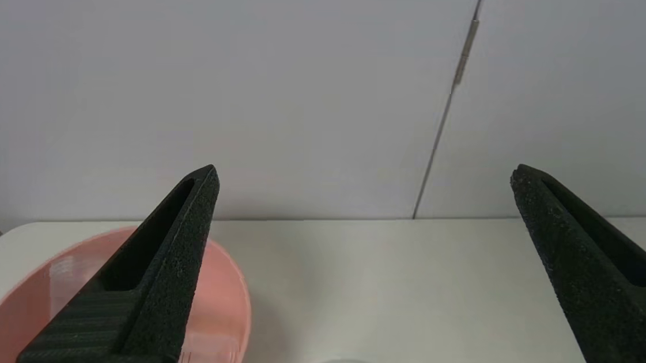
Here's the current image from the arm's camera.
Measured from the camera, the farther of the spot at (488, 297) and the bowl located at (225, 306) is the spot at (488, 297).
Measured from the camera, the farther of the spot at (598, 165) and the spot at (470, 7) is the spot at (598, 165).
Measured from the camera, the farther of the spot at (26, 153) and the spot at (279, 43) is the spot at (26, 153).
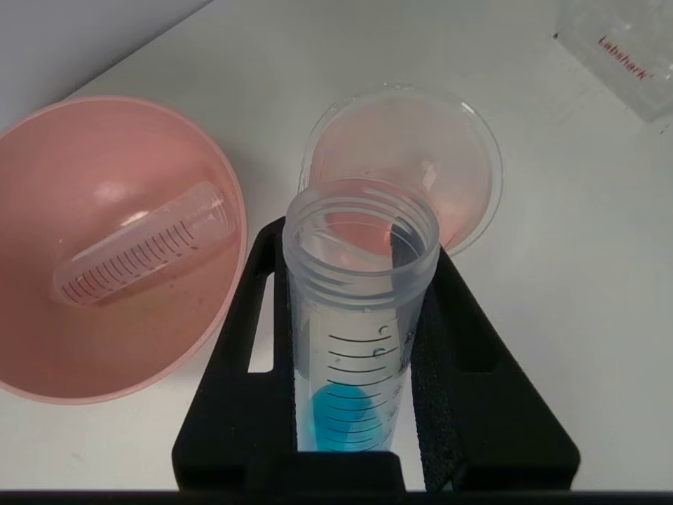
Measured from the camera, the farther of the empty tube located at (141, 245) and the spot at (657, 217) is the spot at (657, 217).
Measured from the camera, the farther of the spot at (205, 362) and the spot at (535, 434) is the spot at (205, 362).
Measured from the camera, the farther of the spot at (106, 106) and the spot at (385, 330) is the spot at (106, 106).
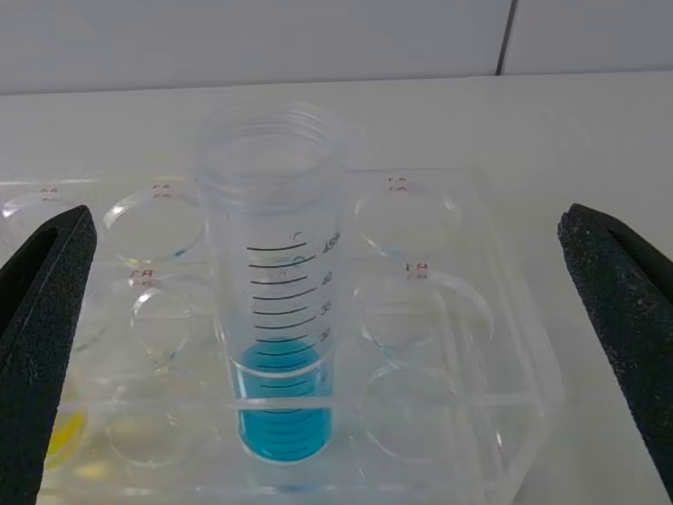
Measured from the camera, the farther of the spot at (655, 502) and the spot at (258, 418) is the spot at (655, 502).
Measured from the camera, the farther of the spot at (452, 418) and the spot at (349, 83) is the spot at (349, 83).
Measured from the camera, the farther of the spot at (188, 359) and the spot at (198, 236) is the spot at (198, 236).
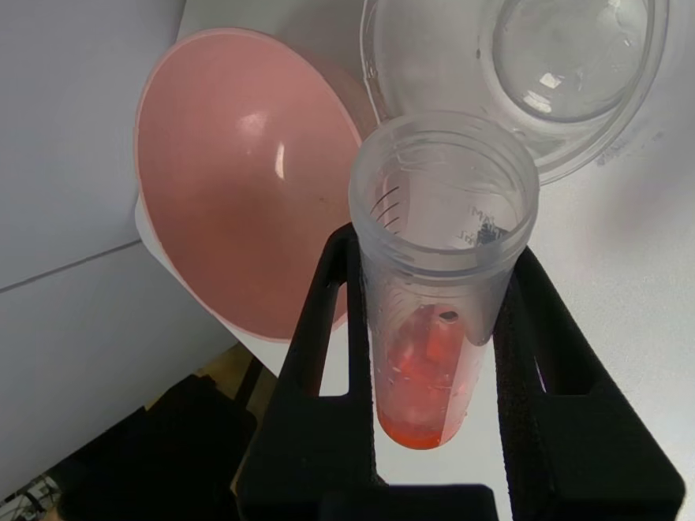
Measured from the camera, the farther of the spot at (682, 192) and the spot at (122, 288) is the spot at (122, 288).
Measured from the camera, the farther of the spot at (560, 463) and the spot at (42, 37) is the spot at (42, 37).
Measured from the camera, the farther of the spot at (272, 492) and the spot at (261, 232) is the spot at (261, 232).
